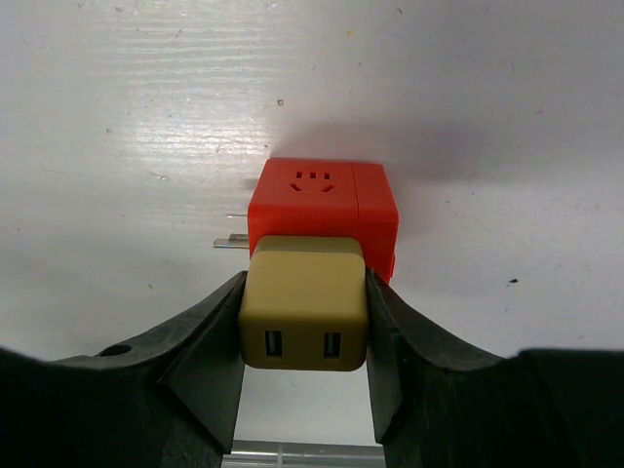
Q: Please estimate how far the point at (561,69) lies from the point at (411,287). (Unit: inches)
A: About 5.0 inches, straight-line.
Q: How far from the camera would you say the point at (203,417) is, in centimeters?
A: Estimated at 8.6 centimeters.
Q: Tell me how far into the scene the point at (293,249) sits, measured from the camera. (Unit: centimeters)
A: It's roughly 13.2 centimeters from the lens.
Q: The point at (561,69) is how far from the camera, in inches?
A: 6.1 inches or so.
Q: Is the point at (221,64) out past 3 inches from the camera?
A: Yes
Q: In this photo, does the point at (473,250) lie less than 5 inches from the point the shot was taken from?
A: No
